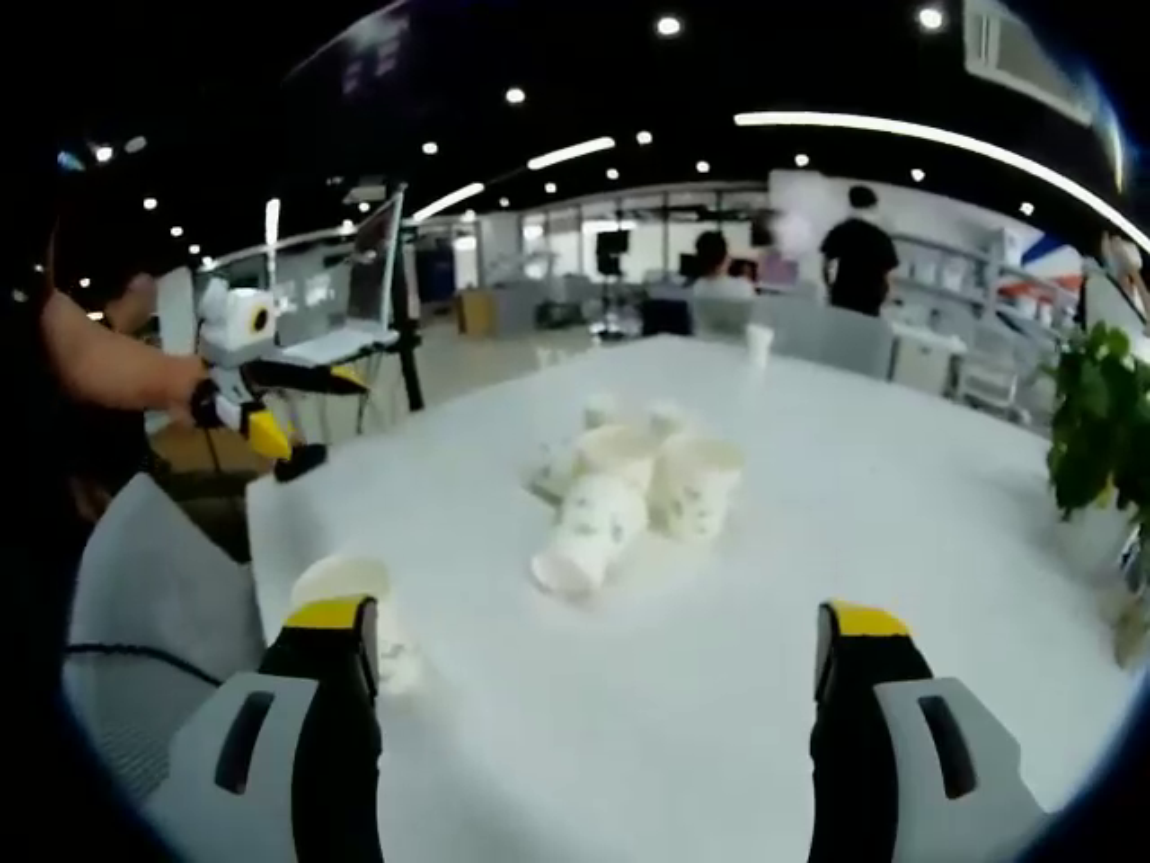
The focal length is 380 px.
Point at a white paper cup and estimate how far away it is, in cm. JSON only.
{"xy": [701, 468], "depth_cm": 29.9}
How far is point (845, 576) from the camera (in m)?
0.264
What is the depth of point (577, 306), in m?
5.161
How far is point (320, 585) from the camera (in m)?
0.174
